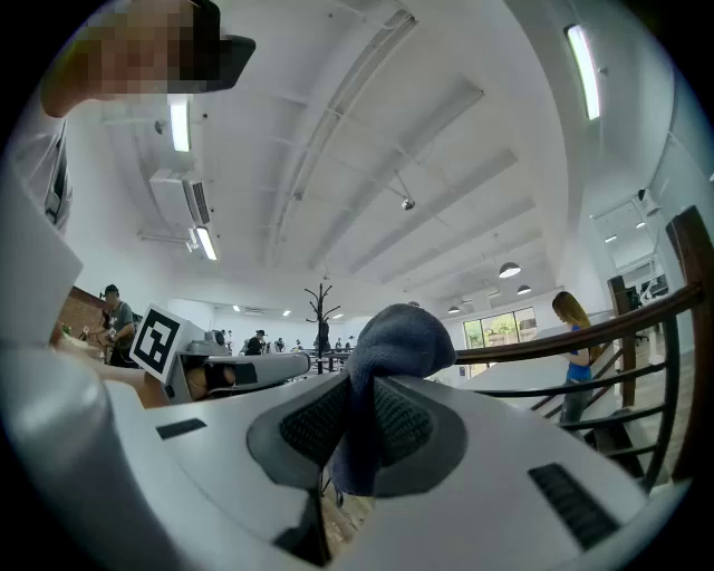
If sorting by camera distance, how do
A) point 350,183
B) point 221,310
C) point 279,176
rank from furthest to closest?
point 221,310 → point 350,183 → point 279,176

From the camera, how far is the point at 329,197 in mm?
3370

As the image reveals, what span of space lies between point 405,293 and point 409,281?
569 mm

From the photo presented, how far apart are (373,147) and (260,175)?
2.129 meters

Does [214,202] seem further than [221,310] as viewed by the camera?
No

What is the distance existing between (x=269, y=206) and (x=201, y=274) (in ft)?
13.838

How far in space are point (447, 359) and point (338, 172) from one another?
3.547 metres

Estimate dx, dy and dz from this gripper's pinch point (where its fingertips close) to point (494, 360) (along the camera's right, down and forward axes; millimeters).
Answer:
(729, 328, 610)

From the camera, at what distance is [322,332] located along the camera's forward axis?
185.3cm

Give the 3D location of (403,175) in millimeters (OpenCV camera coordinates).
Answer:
(894, -2297, 2977)

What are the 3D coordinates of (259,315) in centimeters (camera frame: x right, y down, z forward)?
(-392.1, 101.6, 605.9)

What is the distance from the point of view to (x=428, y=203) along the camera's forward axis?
376.8cm

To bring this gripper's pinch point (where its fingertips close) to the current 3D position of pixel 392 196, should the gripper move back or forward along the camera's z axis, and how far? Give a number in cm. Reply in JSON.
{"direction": "forward", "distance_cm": 338.7}

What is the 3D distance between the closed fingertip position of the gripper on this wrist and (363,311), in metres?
6.505

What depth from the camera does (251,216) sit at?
3.453 metres

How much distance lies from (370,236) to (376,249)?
1.906 ft

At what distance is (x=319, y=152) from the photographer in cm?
219.6

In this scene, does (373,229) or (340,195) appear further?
(373,229)

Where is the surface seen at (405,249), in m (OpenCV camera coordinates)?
(1.524, -1.312, 5.340)

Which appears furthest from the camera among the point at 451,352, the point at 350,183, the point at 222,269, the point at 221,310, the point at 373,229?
the point at 221,310

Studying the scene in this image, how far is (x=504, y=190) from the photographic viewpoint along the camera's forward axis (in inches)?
117.69

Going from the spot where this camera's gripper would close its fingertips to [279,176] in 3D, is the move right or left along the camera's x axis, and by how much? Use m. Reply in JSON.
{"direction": "left", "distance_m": 1.492}

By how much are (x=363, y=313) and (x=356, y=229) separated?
3463 mm

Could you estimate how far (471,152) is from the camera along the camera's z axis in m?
2.406

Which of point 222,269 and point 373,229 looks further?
point 222,269

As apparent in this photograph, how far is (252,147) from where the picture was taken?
2044mm

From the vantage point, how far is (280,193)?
9.457 feet
